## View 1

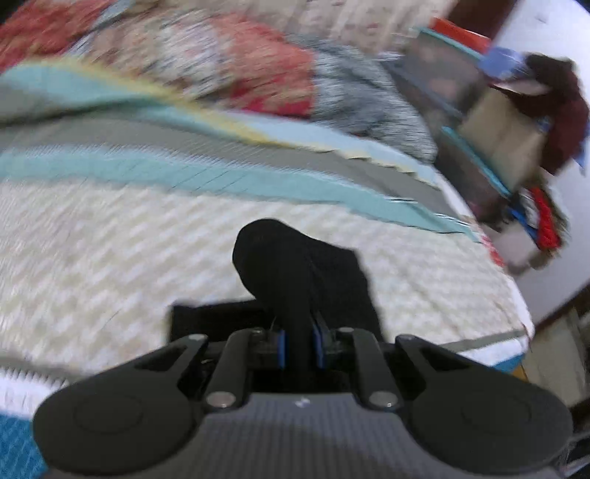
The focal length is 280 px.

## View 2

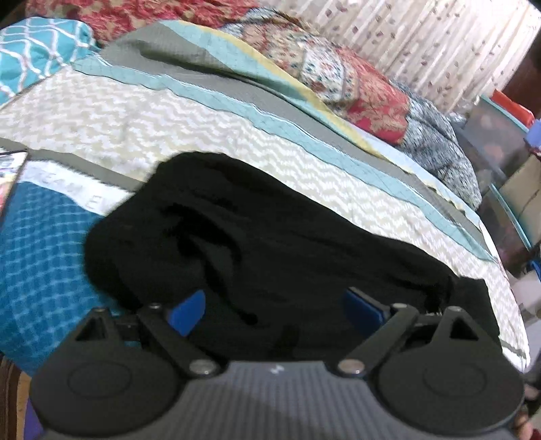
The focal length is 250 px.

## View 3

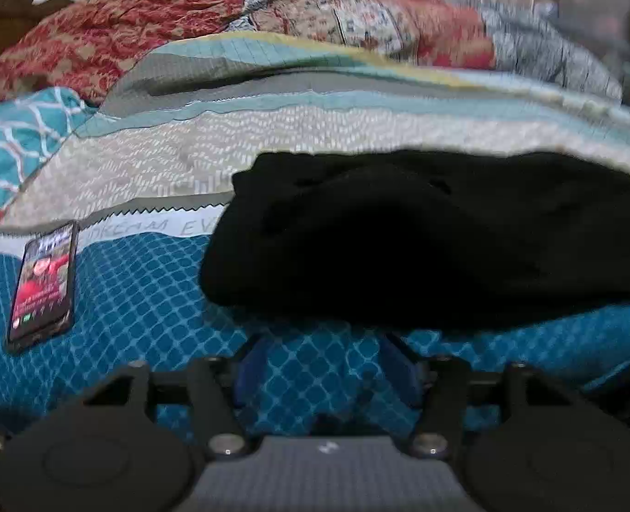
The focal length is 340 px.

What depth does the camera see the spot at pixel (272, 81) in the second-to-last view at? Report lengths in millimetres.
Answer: 588
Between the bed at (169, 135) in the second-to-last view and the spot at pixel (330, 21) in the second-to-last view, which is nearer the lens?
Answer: bed at (169, 135) in the second-to-last view
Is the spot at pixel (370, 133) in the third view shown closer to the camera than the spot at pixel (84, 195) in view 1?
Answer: no
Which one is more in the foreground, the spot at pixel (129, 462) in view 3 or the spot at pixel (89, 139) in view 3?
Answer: spot at pixel (129, 462) in view 3
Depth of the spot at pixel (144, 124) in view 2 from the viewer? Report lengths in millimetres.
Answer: 315
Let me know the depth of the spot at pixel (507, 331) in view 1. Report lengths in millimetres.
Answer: 483
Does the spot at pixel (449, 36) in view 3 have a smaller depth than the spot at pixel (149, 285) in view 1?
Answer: no
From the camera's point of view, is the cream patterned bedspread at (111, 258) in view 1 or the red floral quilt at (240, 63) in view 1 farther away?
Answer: red floral quilt
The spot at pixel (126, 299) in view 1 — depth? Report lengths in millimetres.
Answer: 250
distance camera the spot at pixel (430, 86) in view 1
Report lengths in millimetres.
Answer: 1023
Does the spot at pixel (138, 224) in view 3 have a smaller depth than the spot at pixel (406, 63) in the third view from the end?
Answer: yes
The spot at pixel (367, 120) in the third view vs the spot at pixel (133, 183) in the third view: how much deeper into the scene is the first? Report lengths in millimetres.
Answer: 136
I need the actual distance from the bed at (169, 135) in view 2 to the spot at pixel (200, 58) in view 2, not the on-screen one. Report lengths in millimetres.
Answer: 389
